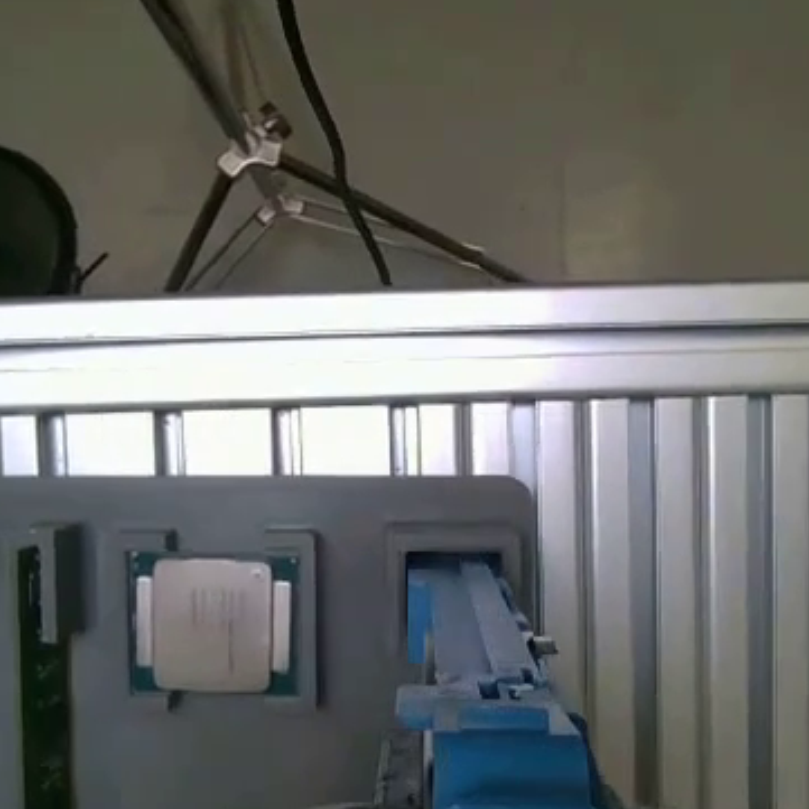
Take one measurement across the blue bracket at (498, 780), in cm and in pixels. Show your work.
True size ≈ 2.2 cm
Endpoints: (431, 792), (592, 765)
Size in the image = √((592 − 431)² + (792 − 765)²) = 163 px
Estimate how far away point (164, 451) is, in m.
0.301
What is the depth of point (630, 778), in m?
0.301
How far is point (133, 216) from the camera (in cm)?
108.8
